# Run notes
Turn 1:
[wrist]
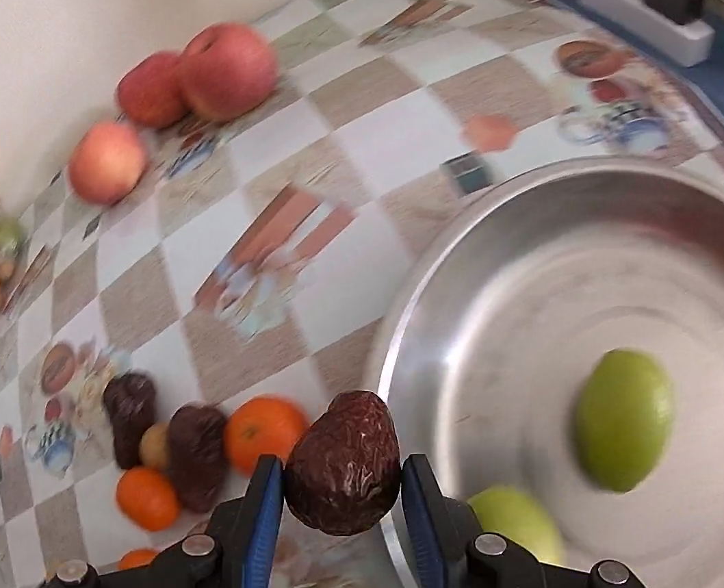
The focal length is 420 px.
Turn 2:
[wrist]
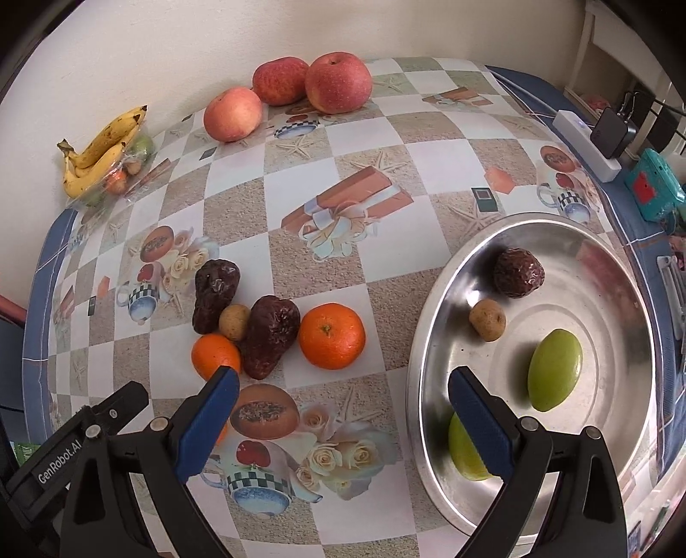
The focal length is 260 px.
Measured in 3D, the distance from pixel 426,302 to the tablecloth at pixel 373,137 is 0.175 metres.
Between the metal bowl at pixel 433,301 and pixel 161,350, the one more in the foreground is the metal bowl at pixel 433,301.
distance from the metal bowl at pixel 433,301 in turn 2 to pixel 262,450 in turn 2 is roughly 0.147 metres
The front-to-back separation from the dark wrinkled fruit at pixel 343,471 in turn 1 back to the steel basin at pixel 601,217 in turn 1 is 0.072 metres.
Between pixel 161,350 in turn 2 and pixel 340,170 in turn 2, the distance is 0.220 metres.
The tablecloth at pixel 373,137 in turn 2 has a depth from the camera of 0.219 metres.
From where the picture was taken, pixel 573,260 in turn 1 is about 0.179 metres away.
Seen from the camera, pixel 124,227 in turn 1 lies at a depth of 0.288 metres.
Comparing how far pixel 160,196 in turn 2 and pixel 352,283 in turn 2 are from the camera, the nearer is pixel 352,283 in turn 2.
